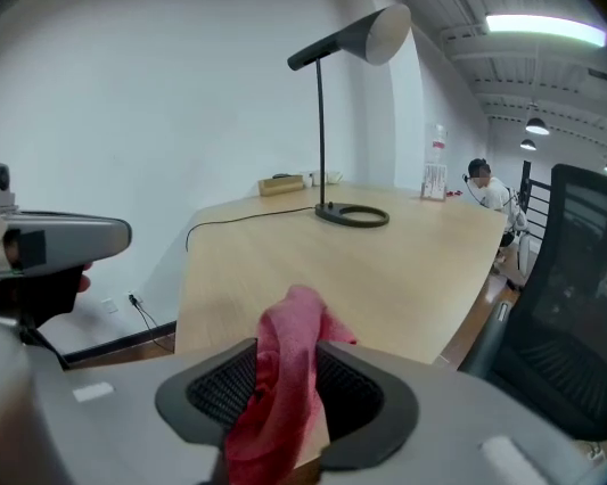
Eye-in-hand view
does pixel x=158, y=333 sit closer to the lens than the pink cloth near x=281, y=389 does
no
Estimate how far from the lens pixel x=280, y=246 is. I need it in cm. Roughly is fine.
Somewhere near 34 centimetres.
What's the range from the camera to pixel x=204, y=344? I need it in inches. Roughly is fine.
Its depth is about 6 inches.
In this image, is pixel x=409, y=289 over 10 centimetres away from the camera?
yes
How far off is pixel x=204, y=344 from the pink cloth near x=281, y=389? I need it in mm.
The distance is about 115 millimetres.
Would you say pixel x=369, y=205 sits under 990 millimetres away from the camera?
yes
